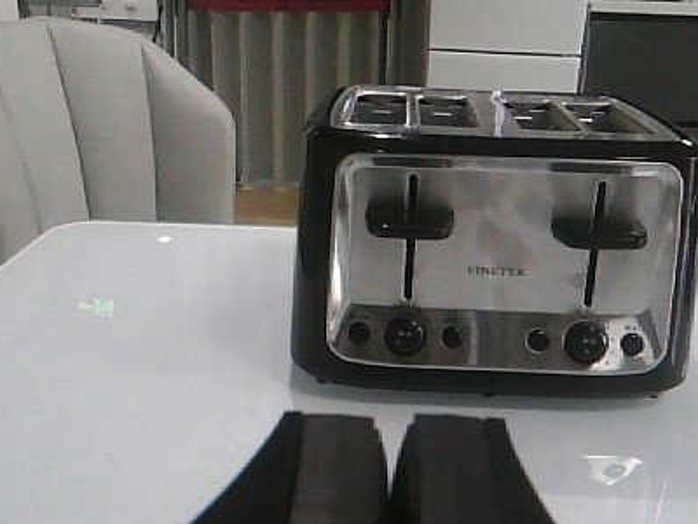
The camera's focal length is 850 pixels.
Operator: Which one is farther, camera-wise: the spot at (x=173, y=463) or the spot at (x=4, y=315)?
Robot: The spot at (x=4, y=315).
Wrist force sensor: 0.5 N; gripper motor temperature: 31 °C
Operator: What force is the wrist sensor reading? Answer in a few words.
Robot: 0.5 N
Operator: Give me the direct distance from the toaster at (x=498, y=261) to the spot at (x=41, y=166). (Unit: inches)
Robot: ~45.6 in.
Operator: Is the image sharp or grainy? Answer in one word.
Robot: Grainy
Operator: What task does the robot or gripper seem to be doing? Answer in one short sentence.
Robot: The gripper is facing a toaster, perhaps to operate it, but the exact task isn't clear.
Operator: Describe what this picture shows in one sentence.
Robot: A black and silver four-slot toaster sits on a glossy white table, with a pale padded chair behind it and dark gripper fingers at the bottom edge.
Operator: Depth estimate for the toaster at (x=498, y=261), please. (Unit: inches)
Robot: ~21.0 in.
